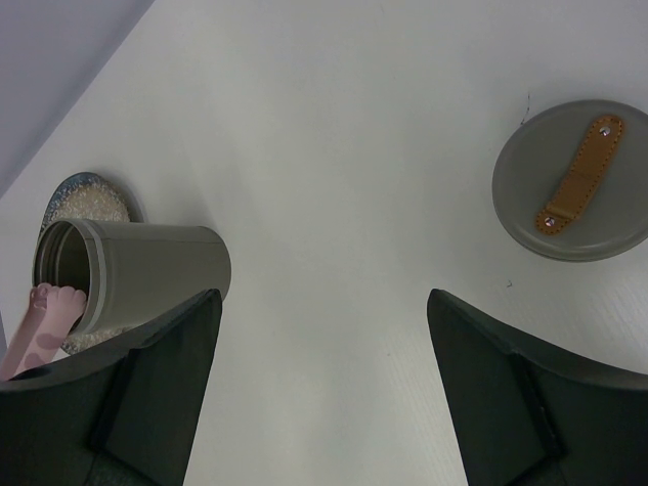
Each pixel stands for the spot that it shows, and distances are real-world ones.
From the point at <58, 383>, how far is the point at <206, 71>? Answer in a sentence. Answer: The segment joining the point at <58, 383> and the point at <206, 71> has a length of 19.0 in.
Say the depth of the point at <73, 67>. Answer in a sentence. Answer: Seen from the camera, the point at <73, 67> lies at a depth of 23.3 in.
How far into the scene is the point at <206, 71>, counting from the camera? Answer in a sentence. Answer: In this image, the depth of the point at <206, 71> is roughly 18.9 in.
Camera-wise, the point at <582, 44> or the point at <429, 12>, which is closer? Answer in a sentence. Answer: Of the point at <582, 44> and the point at <429, 12>, nearest the camera position is the point at <582, 44>.
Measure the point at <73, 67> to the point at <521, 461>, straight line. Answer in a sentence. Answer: The point at <521, 461> lies at a distance from the point at <73, 67> of about 28.5 in.
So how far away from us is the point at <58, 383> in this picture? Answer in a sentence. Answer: Along the camera's viewing axis, the point at <58, 383> is 2.6 in out.
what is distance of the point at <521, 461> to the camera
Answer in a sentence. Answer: The image puts the point at <521, 461> at a depth of 3.1 in.
